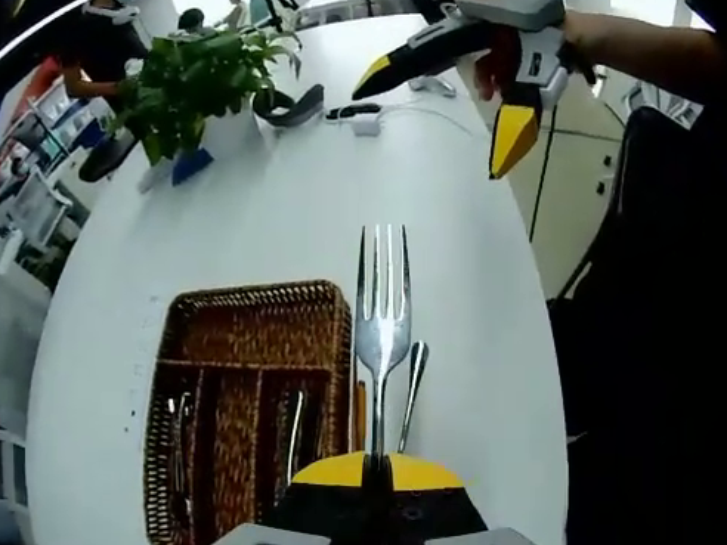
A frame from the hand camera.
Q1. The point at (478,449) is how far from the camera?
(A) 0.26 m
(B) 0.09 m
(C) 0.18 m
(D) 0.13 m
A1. (A)

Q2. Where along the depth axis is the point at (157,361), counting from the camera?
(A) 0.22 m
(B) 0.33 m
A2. (B)

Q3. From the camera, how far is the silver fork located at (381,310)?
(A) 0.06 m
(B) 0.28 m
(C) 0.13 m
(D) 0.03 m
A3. (C)

